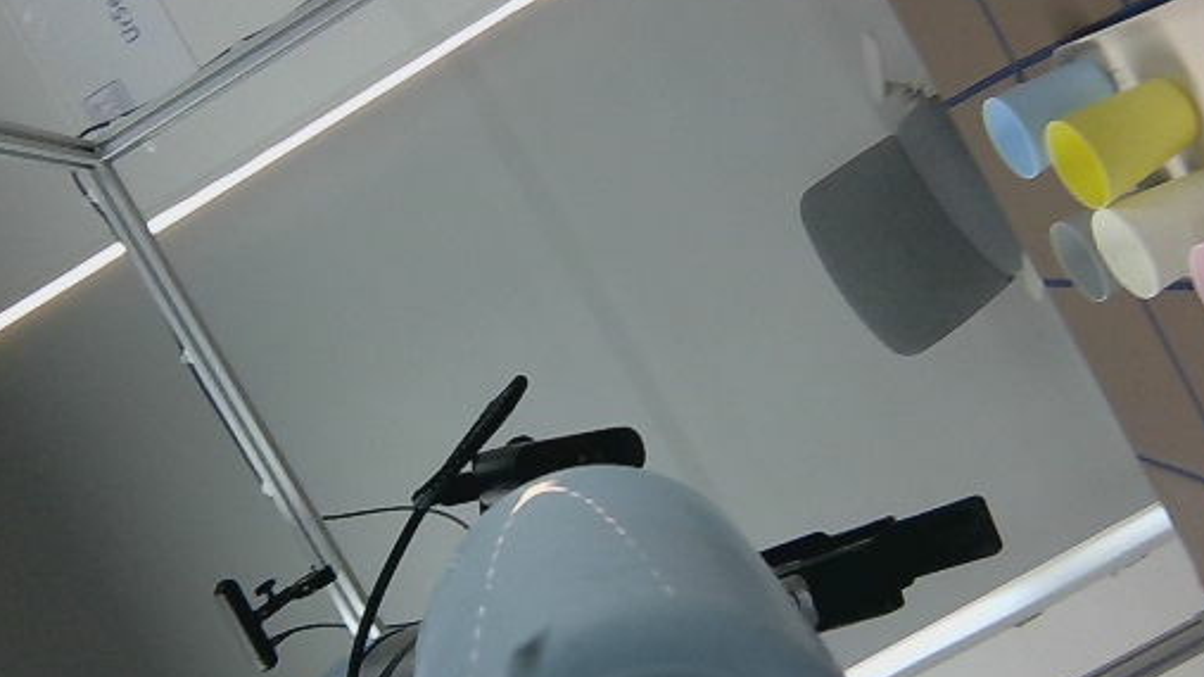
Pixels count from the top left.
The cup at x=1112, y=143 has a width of 0.063 m.
